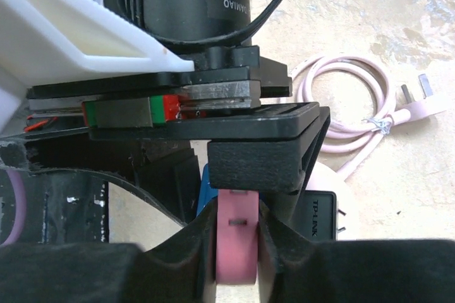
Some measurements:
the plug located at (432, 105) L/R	right
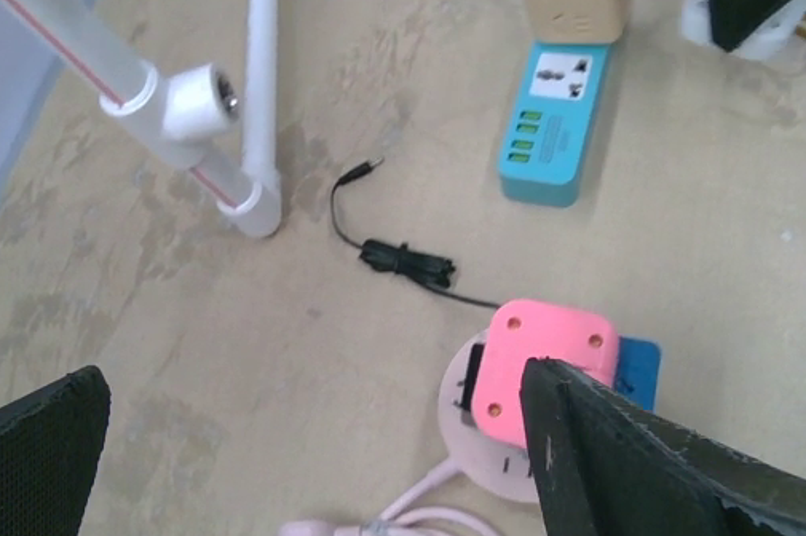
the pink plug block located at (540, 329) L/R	right
